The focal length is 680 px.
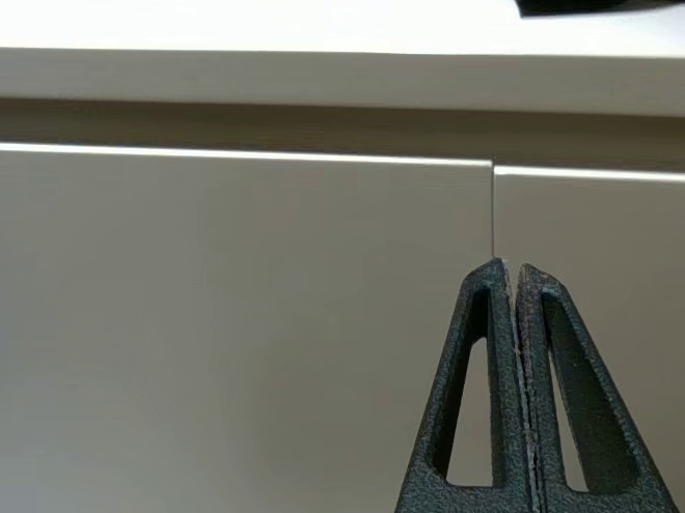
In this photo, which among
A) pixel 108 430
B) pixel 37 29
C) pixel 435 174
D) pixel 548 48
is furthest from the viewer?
pixel 108 430

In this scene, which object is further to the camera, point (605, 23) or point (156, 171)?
point (156, 171)

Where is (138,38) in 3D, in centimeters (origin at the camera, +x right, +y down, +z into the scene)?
(-8.7, -9.4, 32.1)

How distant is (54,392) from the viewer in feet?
1.643

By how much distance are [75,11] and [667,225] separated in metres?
0.297

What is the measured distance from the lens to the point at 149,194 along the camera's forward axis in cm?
35.6

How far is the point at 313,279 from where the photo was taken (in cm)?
36.1

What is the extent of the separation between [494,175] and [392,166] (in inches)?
1.81

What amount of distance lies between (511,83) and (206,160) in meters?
0.147

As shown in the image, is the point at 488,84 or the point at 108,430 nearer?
the point at 488,84

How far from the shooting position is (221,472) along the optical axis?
20.31 inches

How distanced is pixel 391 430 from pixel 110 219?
204mm

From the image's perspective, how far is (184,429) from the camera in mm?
489

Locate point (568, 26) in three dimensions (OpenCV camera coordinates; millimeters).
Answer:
(94, -96, 276)

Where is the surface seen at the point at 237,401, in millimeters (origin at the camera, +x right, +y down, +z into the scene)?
(-67, 95, 451)

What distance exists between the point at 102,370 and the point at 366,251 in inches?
8.79

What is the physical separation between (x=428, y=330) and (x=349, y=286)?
4.8cm

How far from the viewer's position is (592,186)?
27.9 cm

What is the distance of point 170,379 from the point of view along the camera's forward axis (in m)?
0.454

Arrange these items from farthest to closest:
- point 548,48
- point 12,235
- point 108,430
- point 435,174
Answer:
point 108,430 → point 12,235 → point 435,174 → point 548,48

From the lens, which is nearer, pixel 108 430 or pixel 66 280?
pixel 66 280

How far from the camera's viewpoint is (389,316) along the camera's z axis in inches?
14.32

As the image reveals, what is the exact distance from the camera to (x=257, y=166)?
32.8 centimetres
